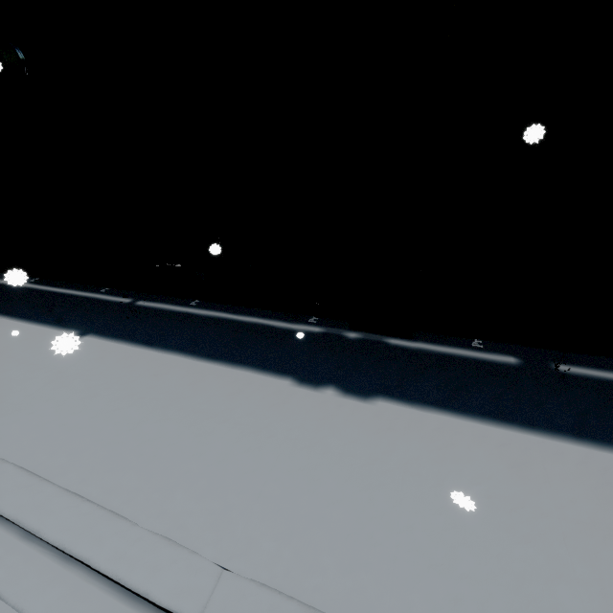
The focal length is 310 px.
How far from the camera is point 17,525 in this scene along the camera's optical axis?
119 inches

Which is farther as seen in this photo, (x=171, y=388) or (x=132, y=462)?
(x=171, y=388)

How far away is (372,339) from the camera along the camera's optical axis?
477 cm

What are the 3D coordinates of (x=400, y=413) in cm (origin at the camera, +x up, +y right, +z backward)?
(-124, 110, -357)

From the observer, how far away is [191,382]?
4.27 meters

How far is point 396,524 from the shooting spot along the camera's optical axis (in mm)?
2611

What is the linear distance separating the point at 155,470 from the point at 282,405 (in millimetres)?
1489

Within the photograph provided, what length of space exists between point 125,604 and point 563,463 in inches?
159

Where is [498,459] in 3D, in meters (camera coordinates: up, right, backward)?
(-1.51, 1.90, -3.04)

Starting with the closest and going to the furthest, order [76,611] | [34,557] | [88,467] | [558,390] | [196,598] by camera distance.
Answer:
1. [196,598]
2. [76,611]
3. [34,557]
4. [88,467]
5. [558,390]

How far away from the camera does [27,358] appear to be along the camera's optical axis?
5059mm

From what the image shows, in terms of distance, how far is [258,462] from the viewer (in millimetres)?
3193

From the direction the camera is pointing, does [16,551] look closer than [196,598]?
No

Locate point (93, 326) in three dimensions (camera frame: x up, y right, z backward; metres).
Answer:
(-0.37, -4.01, -5.77)

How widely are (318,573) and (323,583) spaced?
0.24 feet

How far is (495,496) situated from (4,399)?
6.11m

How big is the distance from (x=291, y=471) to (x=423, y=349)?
255 cm

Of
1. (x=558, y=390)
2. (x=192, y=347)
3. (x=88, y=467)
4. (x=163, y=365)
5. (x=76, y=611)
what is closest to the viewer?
(x=76, y=611)

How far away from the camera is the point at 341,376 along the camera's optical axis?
413 cm

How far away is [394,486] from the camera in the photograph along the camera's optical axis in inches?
114

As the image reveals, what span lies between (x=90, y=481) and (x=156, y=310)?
348 cm

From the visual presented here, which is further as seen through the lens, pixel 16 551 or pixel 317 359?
pixel 317 359

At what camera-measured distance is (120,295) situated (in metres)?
6.79
